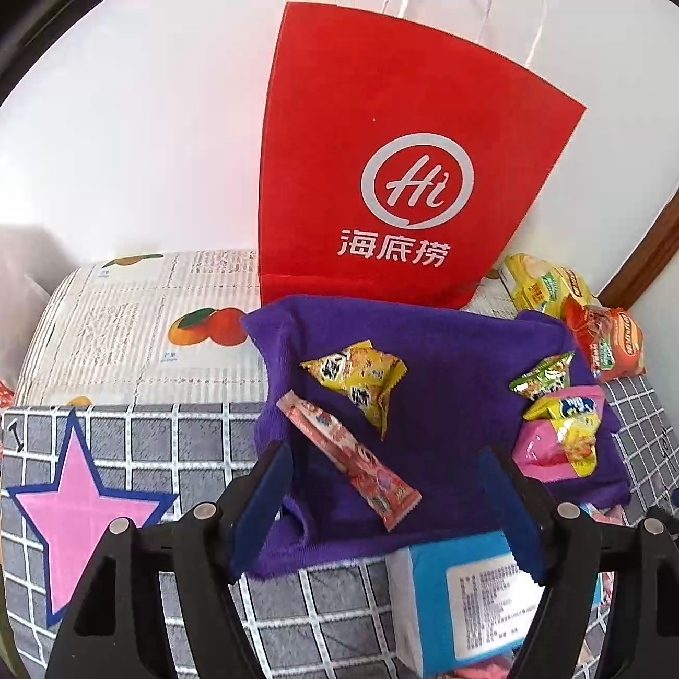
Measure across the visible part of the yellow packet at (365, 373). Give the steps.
Actual size: about 4.3 cm
Edge pixels: (346, 396), (384, 353)
Size in pixels = sqrt((384 - 346)^2 + (396 - 353)^2) = 57 px
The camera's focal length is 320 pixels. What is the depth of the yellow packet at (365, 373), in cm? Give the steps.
Depth = focal length * actual size / size in pixels = 320 * 4.3 / 57 = 24.1 cm
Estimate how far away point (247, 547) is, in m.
0.07
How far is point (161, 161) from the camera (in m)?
0.22
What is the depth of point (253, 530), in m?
0.07
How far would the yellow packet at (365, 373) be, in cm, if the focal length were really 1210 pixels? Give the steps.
Depth = focal length * actual size / size in pixels = 1210 * 4.3 / 57 = 91.3 cm
